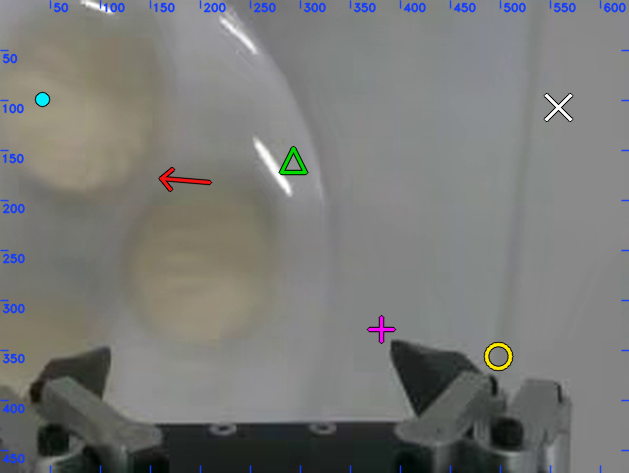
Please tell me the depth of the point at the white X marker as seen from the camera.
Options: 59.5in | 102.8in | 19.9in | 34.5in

19.9in

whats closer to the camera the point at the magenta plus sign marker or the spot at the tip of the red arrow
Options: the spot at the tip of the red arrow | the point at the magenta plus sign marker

the spot at the tip of the red arrow

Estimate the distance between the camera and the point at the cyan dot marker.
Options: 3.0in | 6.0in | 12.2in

12.2in

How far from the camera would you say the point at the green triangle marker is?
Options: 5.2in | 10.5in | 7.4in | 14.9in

14.9in

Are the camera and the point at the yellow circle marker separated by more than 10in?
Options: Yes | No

Yes

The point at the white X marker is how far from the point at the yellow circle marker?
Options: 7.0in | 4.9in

7.0in

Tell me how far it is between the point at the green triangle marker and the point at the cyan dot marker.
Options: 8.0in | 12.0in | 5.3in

5.3in

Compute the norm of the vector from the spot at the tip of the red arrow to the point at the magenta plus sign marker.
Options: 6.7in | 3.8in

6.7in

